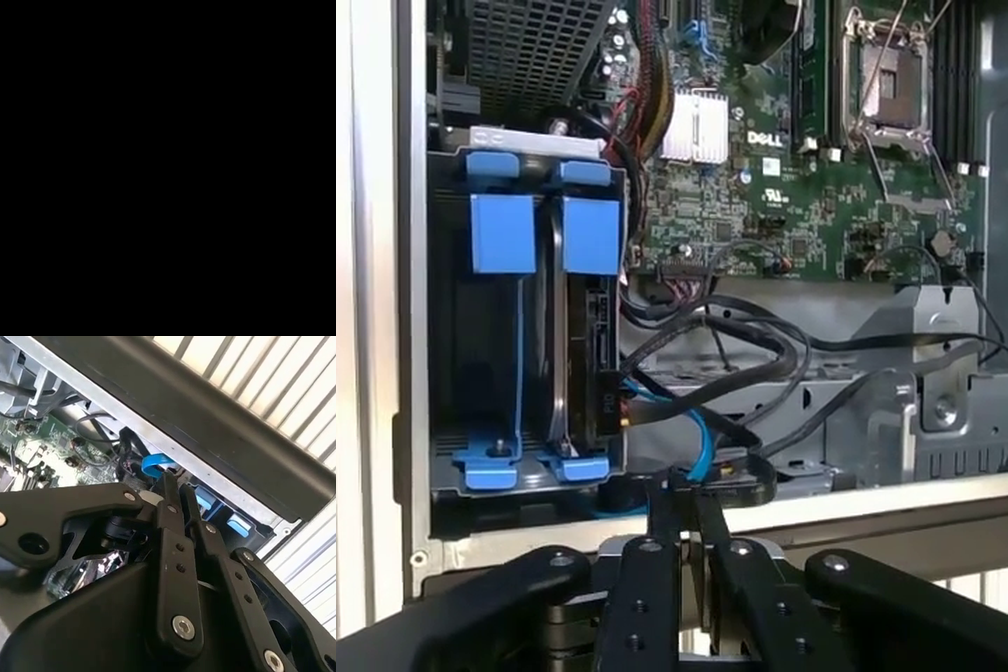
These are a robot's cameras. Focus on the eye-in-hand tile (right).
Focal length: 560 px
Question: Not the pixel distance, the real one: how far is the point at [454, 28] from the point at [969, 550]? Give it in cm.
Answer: It's about 29.3 centimeters.

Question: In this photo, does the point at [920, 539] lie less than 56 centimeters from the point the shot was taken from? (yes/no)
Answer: yes

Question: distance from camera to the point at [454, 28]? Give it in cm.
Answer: Somewhere near 19.7 centimeters.

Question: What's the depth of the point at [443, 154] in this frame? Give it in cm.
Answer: 17.4 centimeters.

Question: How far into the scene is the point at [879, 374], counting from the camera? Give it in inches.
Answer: Roughly 10.2 inches.

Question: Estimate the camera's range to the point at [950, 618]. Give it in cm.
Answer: It's about 8.6 centimeters away.

